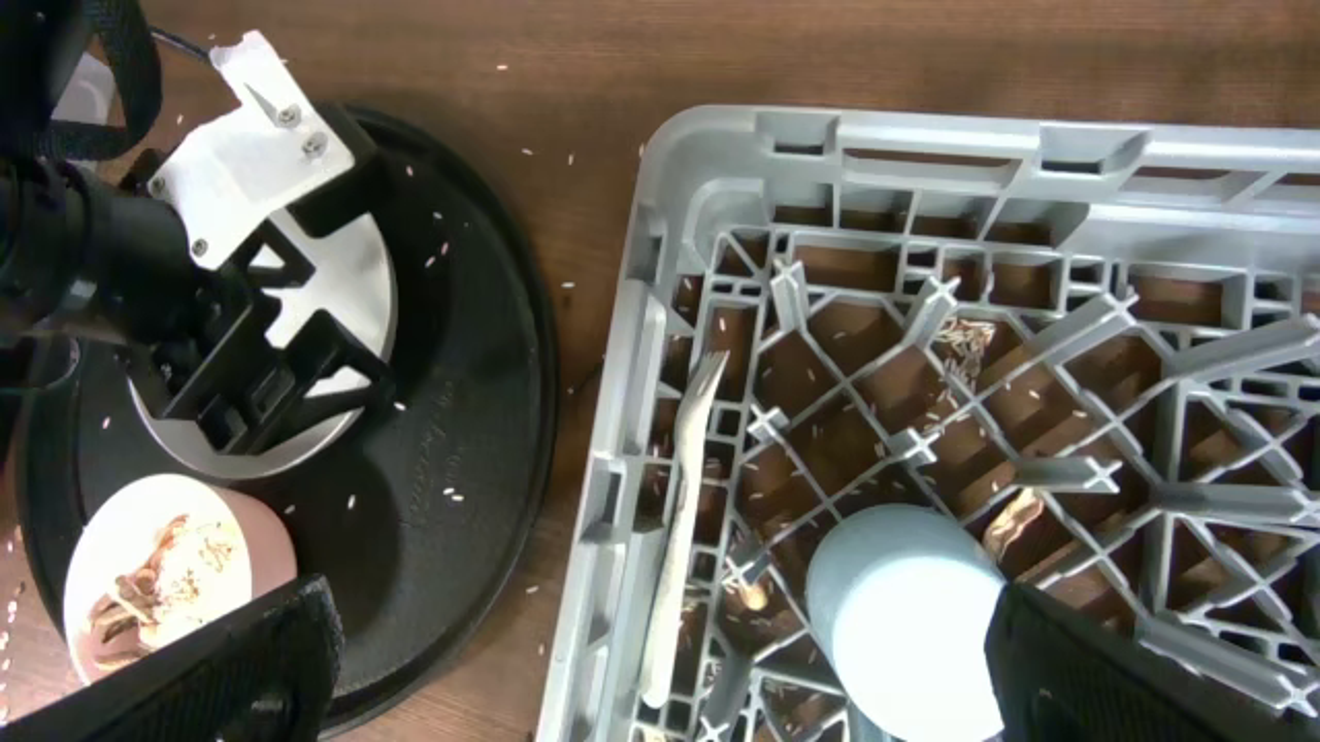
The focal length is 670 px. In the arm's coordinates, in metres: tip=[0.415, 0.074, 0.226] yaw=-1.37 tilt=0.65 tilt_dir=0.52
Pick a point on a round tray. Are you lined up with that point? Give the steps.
Round tray: pixel (415, 553)
Spot straight below the gripper: (768, 530)
Gap right in the picture ≈ -0.187 m
Gap up in the picture ≈ -0.017 m
Picture right, in the arm's axes = (cos(yaw), sin(yaw)) = (cos(-1.37), sin(-1.37)) = (0.199, -0.980)
Picture up, in the arm's axes = (-sin(yaw), cos(yaw)) = (0.980, 0.199)
Move = gap right × picture right + gap up × picture up = -0.187 × (0.199, -0.980) + (-0.017) × (0.980, 0.199) = (-0.054, 0.180) m
Target = tip + move = (0.415, 0.074) + (-0.054, 0.180) = (0.361, 0.254) m
Length of the move = √((-0.054)² + 0.180²) = 0.188 m
Lined up (within 0.02 m)? 0.188 ≥ 0.02, so no
